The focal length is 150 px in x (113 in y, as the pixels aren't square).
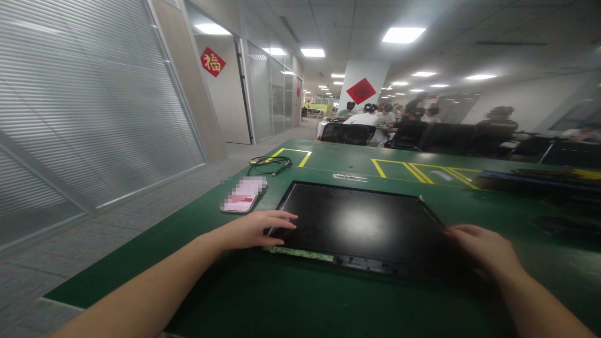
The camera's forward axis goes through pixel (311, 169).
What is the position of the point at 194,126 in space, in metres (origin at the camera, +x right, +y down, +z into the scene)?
(-1.311, -0.640, 1.656)

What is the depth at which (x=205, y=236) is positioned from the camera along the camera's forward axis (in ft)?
0.772

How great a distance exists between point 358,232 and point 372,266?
131.7cm

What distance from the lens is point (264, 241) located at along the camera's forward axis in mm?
273

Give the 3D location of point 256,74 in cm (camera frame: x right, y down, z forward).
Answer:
(-87.5, -202.4, 237.0)

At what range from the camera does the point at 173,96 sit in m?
1.383

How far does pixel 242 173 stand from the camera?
1.898ft

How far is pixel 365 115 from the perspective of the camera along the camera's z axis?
235.5 cm

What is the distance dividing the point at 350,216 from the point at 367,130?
1.086 meters

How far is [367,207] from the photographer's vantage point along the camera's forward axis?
1.273 metres

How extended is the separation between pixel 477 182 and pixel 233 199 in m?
1.008

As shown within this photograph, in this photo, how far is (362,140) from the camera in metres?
1.500

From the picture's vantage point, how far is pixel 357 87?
4124mm

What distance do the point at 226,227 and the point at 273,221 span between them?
0.080 metres

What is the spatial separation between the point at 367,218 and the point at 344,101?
430.0 centimetres

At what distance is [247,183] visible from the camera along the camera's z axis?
0.440 m

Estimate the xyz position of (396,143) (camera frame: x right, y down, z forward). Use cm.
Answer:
(143.2, -57.0, 247.9)

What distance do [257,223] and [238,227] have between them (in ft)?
0.101
